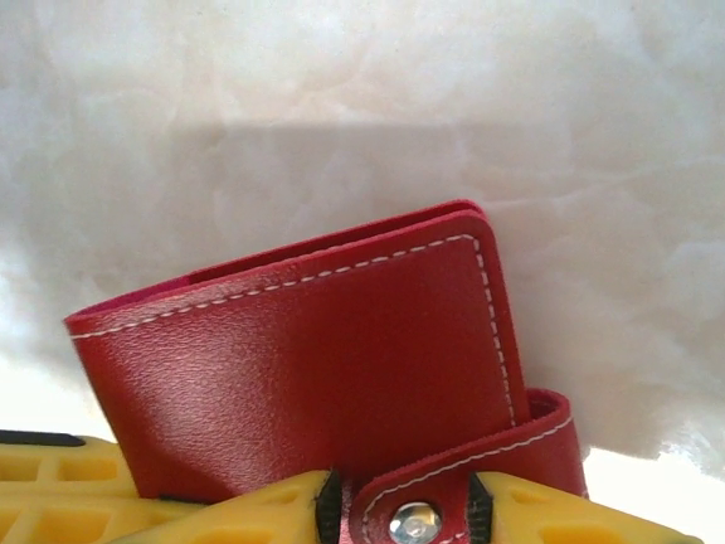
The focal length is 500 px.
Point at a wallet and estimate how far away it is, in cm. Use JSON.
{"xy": [354, 351], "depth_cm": 8.4}
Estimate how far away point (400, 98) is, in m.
0.095
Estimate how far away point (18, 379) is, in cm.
17.0
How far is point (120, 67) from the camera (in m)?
0.116
